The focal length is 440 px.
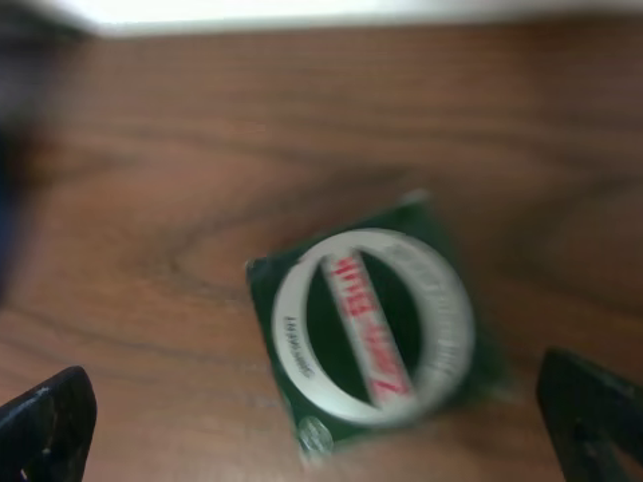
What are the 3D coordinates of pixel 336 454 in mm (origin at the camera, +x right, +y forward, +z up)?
(5, 150, -74)

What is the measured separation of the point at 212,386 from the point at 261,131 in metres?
0.106

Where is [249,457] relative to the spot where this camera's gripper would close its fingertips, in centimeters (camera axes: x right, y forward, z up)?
(-2.2, 6.1, -4.4)

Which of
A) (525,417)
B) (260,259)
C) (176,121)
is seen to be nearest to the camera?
(525,417)

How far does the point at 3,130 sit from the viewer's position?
0.696 ft

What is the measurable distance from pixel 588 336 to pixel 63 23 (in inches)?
10.65

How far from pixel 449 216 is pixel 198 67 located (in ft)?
0.434

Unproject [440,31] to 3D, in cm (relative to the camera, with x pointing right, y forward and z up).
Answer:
(5.0, 18.3, 8.8)

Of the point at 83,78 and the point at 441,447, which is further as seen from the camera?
the point at 83,78

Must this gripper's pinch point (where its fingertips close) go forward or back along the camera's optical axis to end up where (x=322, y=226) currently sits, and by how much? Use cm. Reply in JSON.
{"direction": "forward", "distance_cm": 7.6}

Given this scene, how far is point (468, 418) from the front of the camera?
0.482 feet

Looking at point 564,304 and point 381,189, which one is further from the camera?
point 381,189

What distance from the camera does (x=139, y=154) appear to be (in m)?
0.194

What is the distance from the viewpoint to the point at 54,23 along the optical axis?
215mm

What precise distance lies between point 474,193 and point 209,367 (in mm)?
120

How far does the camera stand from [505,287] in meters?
0.155

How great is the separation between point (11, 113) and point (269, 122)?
0.458ft

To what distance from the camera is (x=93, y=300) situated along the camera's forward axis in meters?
0.181

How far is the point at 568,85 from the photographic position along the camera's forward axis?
16.8 cm

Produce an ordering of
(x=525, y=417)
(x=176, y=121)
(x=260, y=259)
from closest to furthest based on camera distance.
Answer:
(x=525, y=417)
(x=260, y=259)
(x=176, y=121)

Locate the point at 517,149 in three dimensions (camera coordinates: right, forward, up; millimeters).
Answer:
(74, 166, 35)

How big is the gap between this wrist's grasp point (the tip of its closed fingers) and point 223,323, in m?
0.082

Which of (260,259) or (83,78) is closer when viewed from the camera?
(260,259)

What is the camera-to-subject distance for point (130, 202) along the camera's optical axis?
0.189 meters

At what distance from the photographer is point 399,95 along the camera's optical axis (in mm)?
179

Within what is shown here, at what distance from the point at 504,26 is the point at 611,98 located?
0.165 ft

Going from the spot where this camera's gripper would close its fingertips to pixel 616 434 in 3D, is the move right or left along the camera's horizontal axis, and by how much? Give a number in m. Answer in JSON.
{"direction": "right", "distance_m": 0.051}
